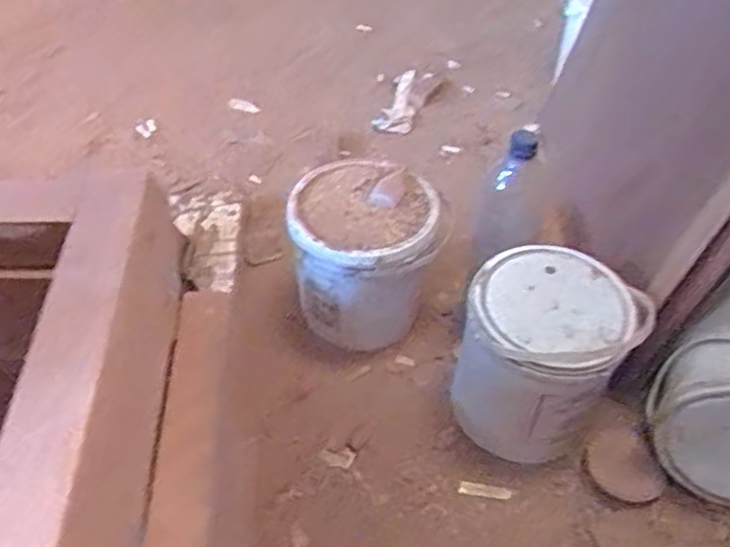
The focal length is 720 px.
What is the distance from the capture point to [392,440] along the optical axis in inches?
36.16

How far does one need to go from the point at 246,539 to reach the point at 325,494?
0.349 feet

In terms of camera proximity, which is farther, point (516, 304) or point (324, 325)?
point (324, 325)

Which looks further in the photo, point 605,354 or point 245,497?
point 245,497

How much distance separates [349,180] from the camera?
0.98m

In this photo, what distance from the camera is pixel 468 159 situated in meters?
1.39

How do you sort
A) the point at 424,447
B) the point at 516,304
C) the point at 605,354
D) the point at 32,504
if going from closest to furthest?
1. the point at 32,504
2. the point at 605,354
3. the point at 516,304
4. the point at 424,447

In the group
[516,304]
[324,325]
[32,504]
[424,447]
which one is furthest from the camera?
[324,325]

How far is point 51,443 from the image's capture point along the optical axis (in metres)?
0.31

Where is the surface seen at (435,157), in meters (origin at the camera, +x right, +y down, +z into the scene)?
(0.134, -0.222, 1.382)

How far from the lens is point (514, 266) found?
0.85 meters

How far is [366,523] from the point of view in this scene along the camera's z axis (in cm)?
84.6

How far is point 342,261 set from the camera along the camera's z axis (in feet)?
2.84

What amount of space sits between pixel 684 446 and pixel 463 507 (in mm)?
263

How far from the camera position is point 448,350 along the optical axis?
39.51 inches

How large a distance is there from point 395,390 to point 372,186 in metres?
0.27

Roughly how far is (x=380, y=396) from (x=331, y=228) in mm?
238

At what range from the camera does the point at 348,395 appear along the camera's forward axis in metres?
0.97

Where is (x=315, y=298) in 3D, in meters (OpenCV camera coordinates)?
(-0.066, 0.033, 0.963)

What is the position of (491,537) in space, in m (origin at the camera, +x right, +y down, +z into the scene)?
(0.146, 0.306, 0.838)

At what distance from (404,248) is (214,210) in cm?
39.9

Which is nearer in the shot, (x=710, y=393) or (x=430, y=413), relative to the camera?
(x=710, y=393)

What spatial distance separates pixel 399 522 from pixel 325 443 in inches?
5.16
